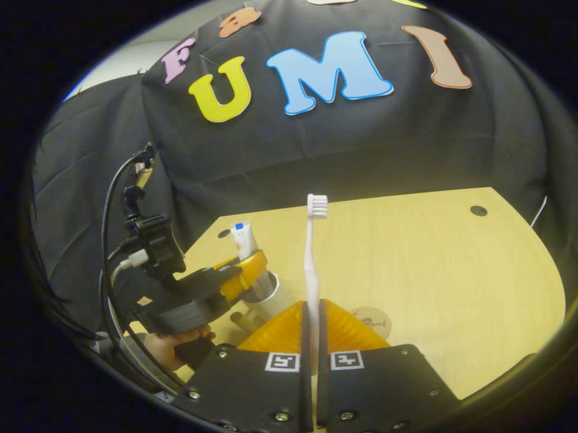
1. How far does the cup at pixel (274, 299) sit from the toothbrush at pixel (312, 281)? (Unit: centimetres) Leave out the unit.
12.6
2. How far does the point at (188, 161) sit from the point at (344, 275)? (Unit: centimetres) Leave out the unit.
92.6
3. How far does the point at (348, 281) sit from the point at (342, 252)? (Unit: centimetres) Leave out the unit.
9.7
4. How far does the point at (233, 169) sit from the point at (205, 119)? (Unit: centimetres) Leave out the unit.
31.1
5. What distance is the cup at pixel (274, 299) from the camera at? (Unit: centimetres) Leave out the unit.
23.6
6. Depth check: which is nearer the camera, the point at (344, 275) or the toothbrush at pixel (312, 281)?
toothbrush at pixel (312, 281)
